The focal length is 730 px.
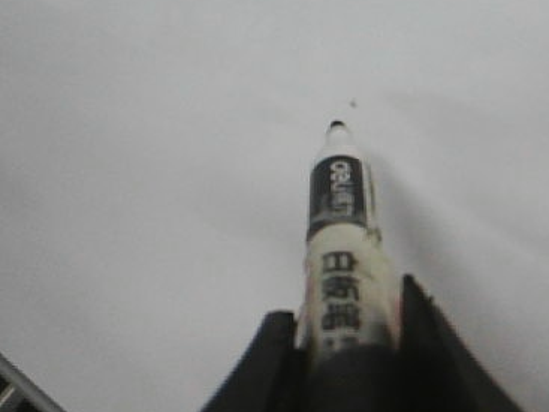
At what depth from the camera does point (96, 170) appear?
0.350 metres

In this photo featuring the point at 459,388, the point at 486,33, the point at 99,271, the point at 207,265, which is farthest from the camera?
the point at 99,271

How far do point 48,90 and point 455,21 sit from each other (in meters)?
0.217

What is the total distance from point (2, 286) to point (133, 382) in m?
0.120

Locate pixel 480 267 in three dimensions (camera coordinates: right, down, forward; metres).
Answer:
(0.063, 0.019, 0.222)

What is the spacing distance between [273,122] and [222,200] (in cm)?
5.0

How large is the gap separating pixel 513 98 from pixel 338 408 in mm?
131

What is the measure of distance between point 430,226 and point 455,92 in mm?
47

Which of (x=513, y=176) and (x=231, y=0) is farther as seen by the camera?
(x=231, y=0)

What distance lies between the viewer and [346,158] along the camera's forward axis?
0.176m

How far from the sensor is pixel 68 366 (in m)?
0.450

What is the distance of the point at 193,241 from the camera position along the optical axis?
1.050ft

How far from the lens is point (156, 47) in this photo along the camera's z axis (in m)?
0.287

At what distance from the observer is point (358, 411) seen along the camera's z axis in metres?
0.087

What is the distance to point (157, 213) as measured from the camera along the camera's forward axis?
1.082 ft

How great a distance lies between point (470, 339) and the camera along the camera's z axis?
237mm

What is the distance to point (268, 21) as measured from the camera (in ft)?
0.796

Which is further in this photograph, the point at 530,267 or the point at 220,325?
the point at 220,325

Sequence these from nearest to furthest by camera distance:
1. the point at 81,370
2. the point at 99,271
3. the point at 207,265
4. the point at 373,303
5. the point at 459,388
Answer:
1. the point at 459,388
2. the point at 373,303
3. the point at 207,265
4. the point at 99,271
5. the point at 81,370

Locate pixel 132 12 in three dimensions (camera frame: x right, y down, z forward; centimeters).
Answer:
(-5.5, -7.5, 28.8)

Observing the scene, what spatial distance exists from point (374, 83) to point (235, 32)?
59 millimetres

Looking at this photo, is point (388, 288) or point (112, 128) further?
point (112, 128)

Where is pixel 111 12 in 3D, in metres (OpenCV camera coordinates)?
(-0.064, -0.077, 0.297)
